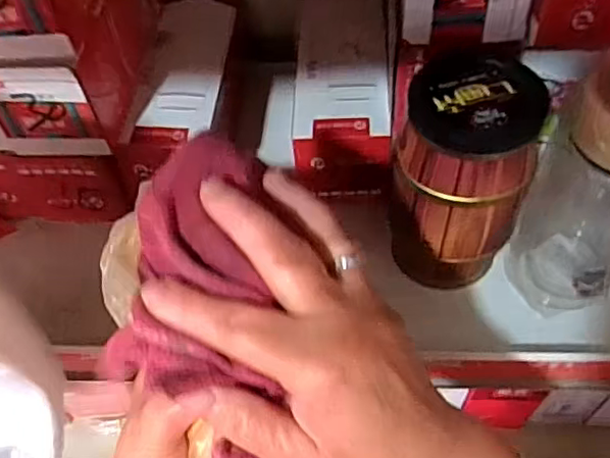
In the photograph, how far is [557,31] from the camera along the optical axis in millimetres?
356

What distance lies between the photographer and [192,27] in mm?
525

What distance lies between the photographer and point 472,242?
1.234ft

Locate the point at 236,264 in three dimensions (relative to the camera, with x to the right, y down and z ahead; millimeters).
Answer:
(-27, 16, 243)

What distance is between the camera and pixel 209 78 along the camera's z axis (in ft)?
1.583

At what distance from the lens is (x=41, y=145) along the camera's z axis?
1.406 ft

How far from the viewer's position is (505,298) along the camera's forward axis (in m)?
0.431

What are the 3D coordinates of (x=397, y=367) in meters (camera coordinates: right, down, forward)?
(0.037, 0.057, 0.239)

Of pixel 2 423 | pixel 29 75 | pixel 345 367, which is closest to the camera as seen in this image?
pixel 345 367

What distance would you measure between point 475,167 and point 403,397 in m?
0.153

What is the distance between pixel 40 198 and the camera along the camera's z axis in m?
0.476

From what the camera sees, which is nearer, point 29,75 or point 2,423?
point 2,423

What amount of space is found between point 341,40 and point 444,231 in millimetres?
200

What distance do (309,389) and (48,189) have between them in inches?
12.67

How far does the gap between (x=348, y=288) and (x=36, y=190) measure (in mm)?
316

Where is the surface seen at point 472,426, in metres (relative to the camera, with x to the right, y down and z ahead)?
(0.074, 0.087, 0.253)

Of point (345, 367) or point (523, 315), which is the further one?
point (523, 315)

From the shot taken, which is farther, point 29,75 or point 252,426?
point 29,75

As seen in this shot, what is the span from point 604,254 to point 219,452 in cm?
30.4

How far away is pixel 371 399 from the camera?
0.223 metres

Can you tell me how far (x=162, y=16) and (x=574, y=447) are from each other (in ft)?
2.087

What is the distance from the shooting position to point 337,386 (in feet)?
0.726

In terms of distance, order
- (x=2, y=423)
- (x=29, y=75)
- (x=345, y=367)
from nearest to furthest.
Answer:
(x=345, y=367), (x=2, y=423), (x=29, y=75)
